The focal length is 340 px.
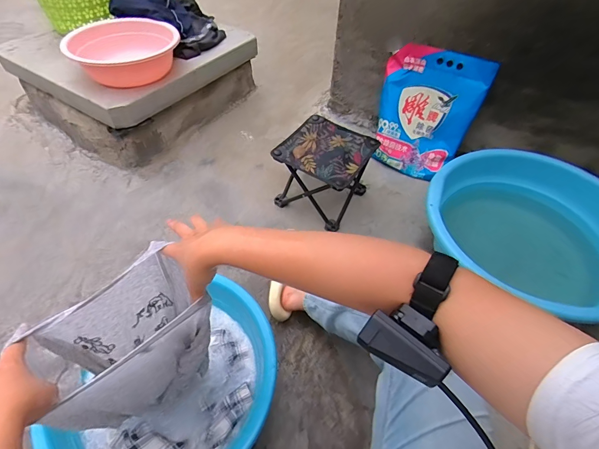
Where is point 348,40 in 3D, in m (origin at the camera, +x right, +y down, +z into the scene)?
(0.188, -0.700, 1.308)

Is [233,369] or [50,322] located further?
[233,369]

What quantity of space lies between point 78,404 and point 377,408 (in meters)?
0.453

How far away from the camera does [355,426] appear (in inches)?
31.21

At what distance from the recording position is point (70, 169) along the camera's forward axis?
4.167 feet

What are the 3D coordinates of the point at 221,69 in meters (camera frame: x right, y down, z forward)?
(-0.305, -0.611, 1.350)

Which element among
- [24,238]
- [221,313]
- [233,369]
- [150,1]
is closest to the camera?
[233,369]

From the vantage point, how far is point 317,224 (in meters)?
1.184

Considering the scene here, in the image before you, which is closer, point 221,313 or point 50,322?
point 50,322

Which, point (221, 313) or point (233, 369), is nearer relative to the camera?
point (233, 369)

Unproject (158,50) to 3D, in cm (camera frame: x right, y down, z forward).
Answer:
(-48.3, -59.7, 118.1)

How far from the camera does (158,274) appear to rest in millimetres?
561

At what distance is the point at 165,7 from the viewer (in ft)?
4.307

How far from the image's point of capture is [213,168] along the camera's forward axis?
4.304 feet

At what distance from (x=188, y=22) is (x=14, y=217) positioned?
0.955 meters

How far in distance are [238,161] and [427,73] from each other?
760mm

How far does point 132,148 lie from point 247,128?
462 mm

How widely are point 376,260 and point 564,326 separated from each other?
0.465 feet

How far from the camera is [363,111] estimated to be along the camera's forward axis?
145.4 cm

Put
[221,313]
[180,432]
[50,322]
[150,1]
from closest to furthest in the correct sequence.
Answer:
[50,322] < [180,432] < [221,313] < [150,1]

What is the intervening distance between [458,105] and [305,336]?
3.101ft

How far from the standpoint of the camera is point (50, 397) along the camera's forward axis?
1.223 feet

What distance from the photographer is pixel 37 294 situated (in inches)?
37.81
